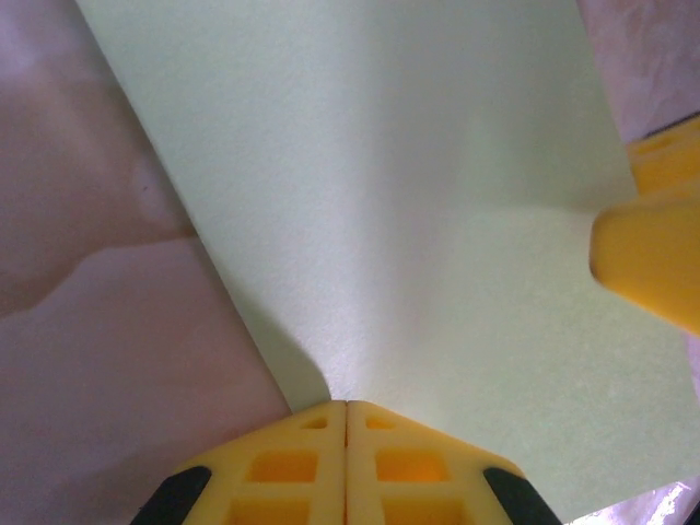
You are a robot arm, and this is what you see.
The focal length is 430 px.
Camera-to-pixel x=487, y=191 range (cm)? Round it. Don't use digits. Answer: Ten centimetres.
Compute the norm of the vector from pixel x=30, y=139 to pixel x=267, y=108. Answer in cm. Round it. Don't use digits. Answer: Three centimetres.
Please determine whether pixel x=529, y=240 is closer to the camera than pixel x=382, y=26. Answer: Nope.
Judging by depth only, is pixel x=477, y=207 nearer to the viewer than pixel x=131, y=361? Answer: Nope.
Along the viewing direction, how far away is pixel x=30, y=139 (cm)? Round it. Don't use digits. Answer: Six centimetres.
